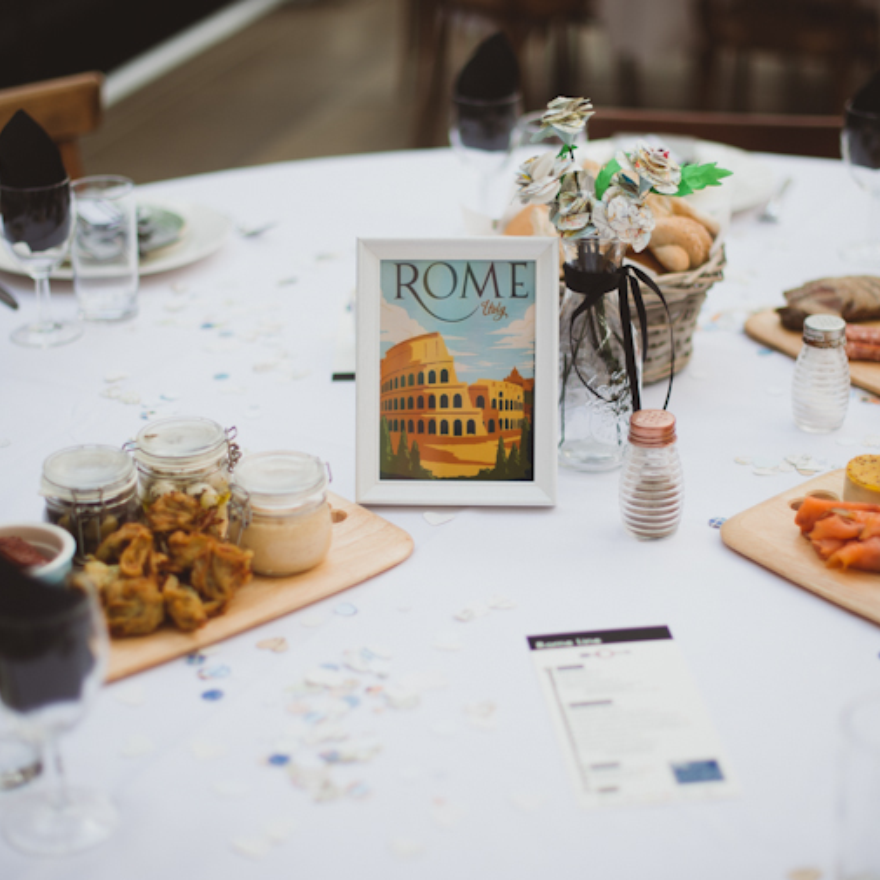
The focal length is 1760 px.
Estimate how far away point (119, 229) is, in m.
1.733
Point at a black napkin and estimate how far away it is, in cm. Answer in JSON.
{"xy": [30, 633], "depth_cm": 99.2}
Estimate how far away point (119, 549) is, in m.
1.245
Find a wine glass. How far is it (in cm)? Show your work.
Position in the image: (51, 710)
Opposite edges: (40, 616), (61, 852)
Size in the image = sqrt((61 - 40)^2 + (852 - 616)^2) = 237 px
Actual size: about 13.7 cm
Depth = focal length * actual size / size in the image = 1760 * 13.7 / 237 = 101.7 cm
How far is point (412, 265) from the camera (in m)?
1.401
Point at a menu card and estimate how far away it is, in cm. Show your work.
Position in the image: (629, 717)
Opposite edges: (553, 635), (704, 798)
Size in the image = sqrt((704 - 553)^2 + (798 - 635)^2) = 222 px
Actual size: about 14.5 cm
Depth = focal length * actual size / size in the image = 1760 * 14.5 / 222 = 115.0 cm
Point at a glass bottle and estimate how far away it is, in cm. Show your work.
Position in the image: (593, 366)
Opposite edges: (593, 237), (593, 469)
Size in the image = 469 - 237 = 232 px
Actual size: about 18.9 cm
Depth = focal length * actual size / size in the image = 1760 * 18.9 / 232 = 143.4 cm
